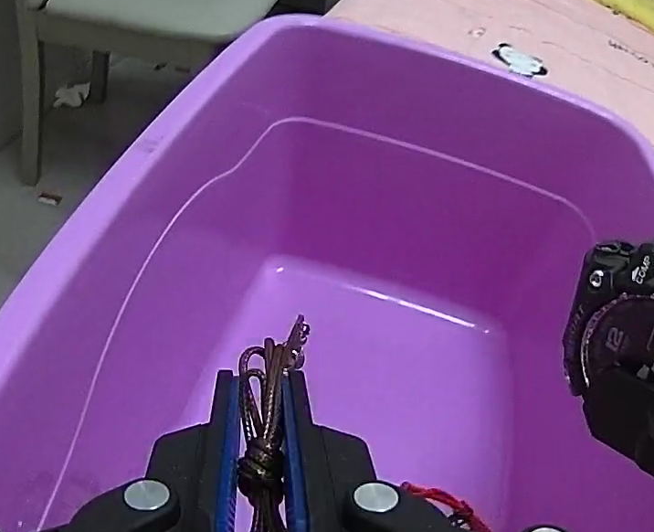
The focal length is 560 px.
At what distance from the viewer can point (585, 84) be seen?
82.5 cm

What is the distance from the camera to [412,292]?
0.41m

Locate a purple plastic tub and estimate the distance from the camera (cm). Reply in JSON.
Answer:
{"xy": [441, 93], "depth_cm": 32.3}

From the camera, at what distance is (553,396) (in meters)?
0.31

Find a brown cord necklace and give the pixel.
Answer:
(263, 459)

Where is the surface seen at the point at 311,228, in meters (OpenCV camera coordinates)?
(-0.011, -0.026, 0.400)

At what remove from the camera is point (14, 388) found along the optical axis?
0.13 meters

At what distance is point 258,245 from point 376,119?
117 mm

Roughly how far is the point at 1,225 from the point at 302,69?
0.93 m

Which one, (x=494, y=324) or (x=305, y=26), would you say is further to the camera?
(x=494, y=324)

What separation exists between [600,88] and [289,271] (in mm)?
717

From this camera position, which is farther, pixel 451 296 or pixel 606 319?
pixel 451 296

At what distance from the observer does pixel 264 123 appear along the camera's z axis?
1.050 feet

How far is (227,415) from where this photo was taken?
10.2 cm

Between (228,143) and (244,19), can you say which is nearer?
(228,143)

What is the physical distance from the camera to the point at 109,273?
0.18m

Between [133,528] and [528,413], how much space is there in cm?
31.5

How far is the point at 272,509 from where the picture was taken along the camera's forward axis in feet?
0.34

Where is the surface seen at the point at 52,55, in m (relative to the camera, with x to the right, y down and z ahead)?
(-0.511, -0.400, 0.911)
